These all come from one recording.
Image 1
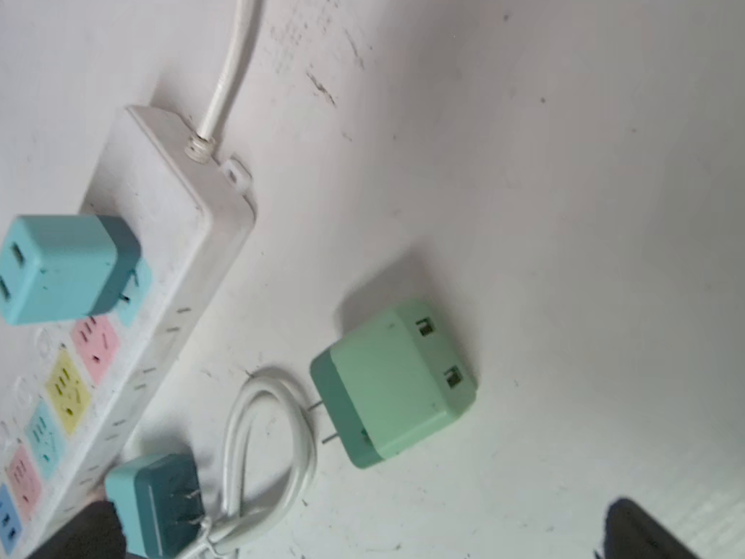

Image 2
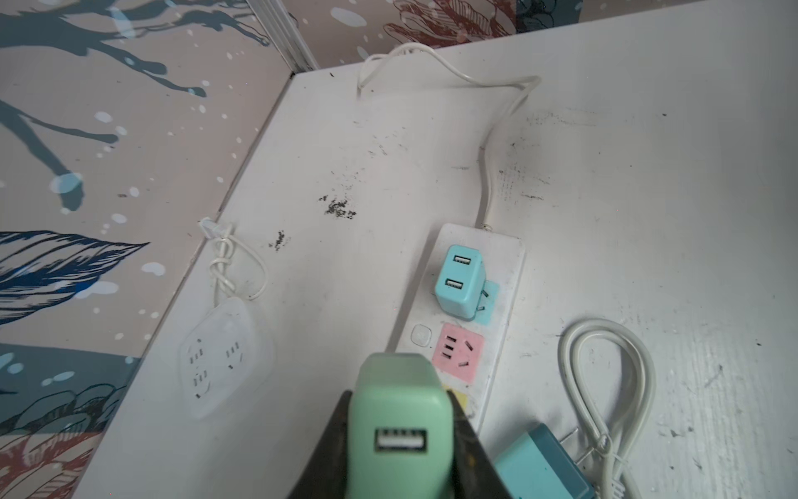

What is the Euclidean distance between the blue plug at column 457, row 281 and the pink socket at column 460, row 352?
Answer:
2 inches
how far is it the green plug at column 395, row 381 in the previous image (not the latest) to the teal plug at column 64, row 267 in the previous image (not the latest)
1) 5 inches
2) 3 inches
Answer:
1)
